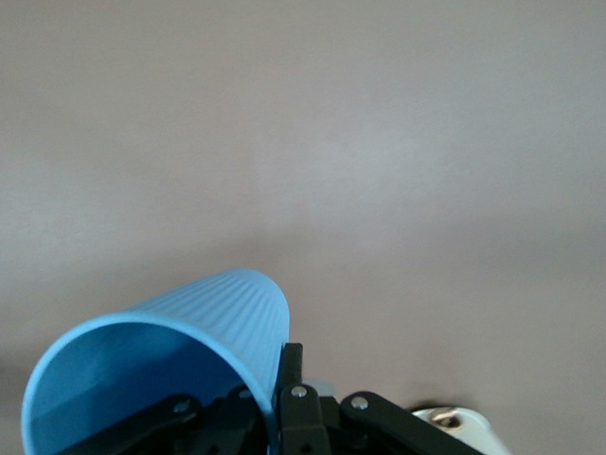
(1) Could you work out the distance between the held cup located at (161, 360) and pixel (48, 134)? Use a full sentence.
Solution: A straight line from the held cup located at (161, 360) to pixel (48, 134) would be 405 millimeters long.
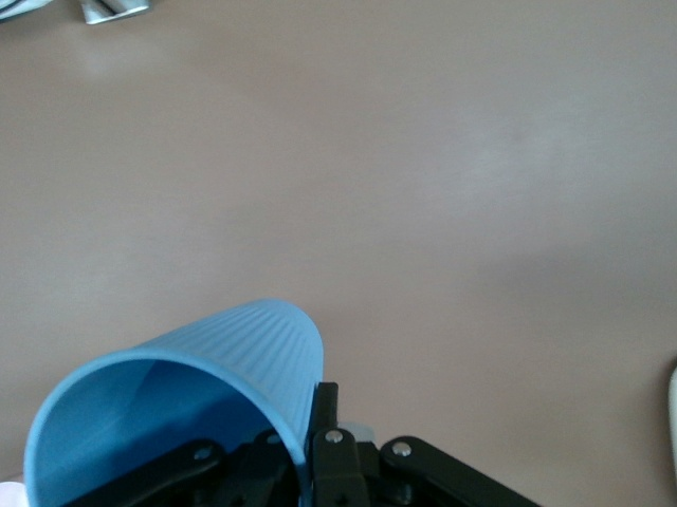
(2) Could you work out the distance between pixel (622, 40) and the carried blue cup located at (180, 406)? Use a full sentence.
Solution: A straight line from pixel (622, 40) to the carried blue cup located at (180, 406) would be 586 millimeters long.
